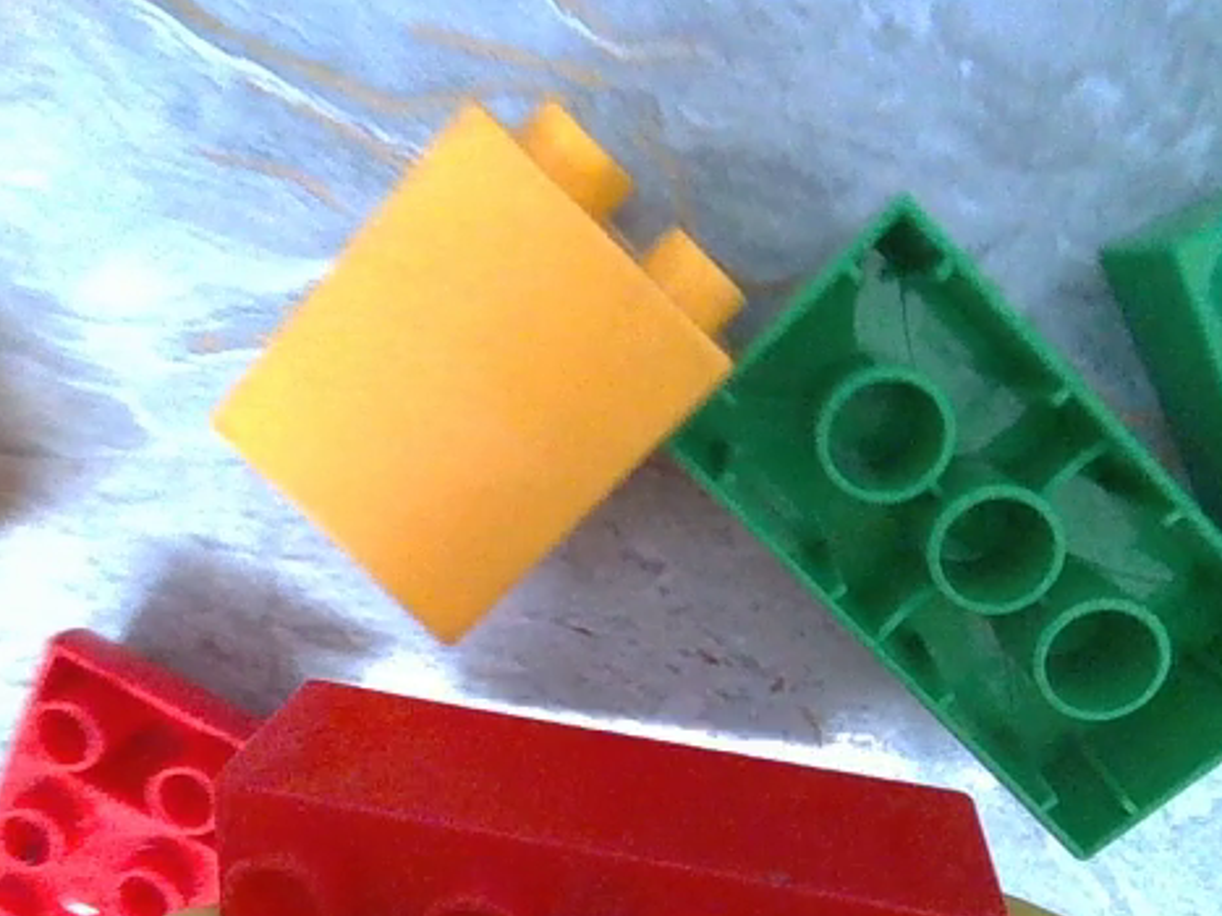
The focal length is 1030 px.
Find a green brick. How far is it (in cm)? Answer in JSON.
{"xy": [898, 438], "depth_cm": 11.0}
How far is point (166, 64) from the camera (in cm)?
11.7
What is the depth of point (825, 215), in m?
0.113
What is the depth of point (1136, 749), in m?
0.114
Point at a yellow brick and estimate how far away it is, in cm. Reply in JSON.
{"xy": [485, 362], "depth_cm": 9.1}
